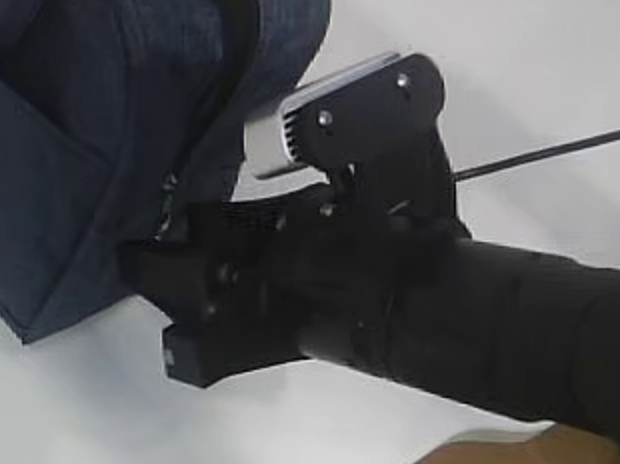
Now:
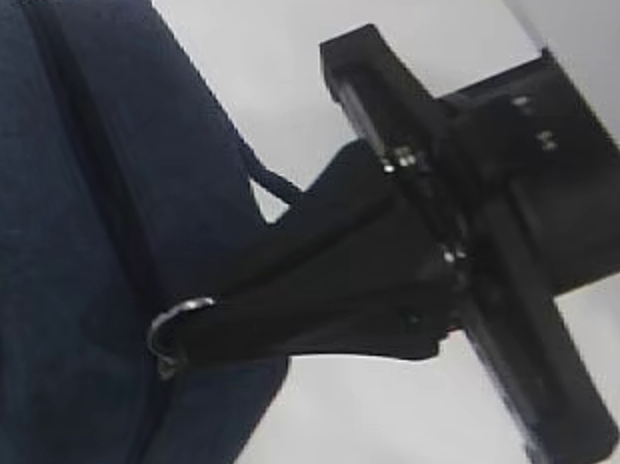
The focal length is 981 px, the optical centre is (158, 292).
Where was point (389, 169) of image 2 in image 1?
moved
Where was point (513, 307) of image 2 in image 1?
moved
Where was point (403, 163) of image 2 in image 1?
moved
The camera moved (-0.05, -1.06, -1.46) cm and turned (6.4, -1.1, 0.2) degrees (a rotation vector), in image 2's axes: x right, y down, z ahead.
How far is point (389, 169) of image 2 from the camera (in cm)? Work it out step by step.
Match in image 1: it moved, so can't triangulate
Depth by eye ≈ 25.6 cm
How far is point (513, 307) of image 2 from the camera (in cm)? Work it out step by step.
Match in image 1: it moved, so can't triangulate
Depth by eye ≈ 23.8 cm
